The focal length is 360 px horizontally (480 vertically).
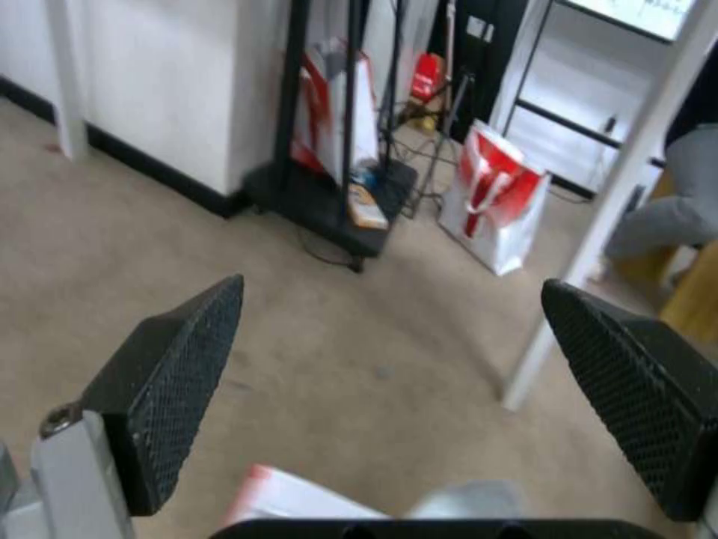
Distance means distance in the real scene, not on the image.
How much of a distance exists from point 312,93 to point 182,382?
1.027 metres

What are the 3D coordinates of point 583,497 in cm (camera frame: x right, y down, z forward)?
(42.2, 32.2, 69.1)

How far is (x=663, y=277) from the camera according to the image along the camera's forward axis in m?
1.706

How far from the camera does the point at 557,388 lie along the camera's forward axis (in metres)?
0.922

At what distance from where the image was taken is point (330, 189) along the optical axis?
1123mm

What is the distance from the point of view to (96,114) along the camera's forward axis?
1.012m

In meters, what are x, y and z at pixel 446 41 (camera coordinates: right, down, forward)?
(0.580, -1.205, 2.507)

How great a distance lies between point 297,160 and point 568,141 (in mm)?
2122

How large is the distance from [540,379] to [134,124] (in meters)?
1.196

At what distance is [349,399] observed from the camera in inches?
27.41

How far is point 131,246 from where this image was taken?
0.806 meters

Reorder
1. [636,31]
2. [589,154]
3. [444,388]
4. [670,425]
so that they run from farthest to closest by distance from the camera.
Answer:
[589,154], [636,31], [444,388], [670,425]

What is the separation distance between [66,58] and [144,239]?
0.422 meters

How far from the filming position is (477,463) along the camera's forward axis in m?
0.681

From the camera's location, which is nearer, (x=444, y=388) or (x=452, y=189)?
(x=444, y=388)

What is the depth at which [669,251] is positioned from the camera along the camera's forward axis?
1631 mm

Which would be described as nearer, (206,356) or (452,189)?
(206,356)

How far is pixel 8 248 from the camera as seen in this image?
0.696 meters

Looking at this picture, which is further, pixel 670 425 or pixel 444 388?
pixel 444 388

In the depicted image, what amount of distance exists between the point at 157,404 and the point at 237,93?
93.6cm

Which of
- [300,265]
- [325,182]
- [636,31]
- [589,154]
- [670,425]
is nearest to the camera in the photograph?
[670,425]

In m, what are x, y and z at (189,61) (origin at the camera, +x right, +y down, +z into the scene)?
(-0.422, -0.387, 0.876)

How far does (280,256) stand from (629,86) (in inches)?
99.14
